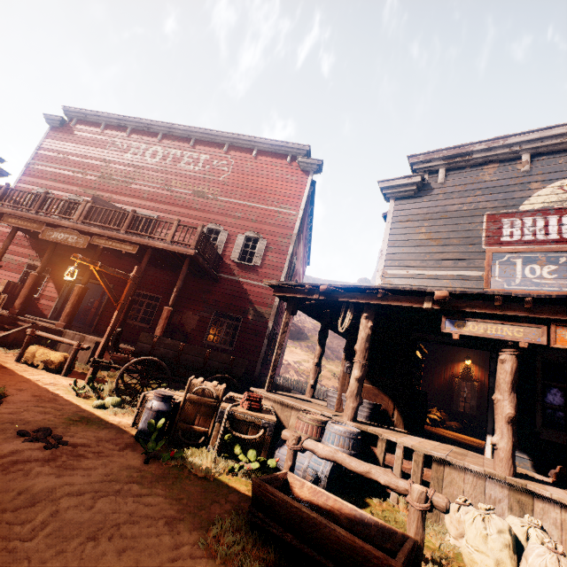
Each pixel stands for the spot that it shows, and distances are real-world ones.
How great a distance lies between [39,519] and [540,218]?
9895 millimetres

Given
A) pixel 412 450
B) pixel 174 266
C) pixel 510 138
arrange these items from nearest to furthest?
pixel 412 450, pixel 510 138, pixel 174 266

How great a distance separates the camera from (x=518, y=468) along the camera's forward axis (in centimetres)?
530

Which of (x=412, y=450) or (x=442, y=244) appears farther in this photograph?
(x=442, y=244)

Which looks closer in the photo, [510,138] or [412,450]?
[412,450]

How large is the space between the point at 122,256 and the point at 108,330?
295 inches

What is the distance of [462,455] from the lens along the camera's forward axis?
16.4ft

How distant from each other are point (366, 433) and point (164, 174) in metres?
15.5

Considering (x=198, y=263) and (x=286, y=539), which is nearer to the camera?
(x=286, y=539)

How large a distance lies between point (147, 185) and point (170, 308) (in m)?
8.64

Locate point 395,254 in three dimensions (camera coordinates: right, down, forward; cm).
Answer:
(332, -85, 840)

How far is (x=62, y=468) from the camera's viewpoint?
321cm

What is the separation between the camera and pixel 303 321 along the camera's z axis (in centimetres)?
5703

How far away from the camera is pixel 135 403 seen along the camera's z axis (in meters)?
6.46

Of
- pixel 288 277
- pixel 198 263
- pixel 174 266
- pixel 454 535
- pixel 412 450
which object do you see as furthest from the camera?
pixel 288 277

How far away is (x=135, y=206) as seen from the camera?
14867mm

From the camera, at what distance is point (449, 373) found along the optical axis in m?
13.2

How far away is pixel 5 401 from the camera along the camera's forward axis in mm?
4742

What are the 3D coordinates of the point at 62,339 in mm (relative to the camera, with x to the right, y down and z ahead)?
(-6201, 1578, 7953)

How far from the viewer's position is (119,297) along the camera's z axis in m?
13.4

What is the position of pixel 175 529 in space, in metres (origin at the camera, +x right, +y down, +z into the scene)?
(-1.03, 2.35, 2.71)

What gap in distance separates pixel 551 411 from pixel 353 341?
399cm

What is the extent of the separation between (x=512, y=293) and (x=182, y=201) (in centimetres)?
1425
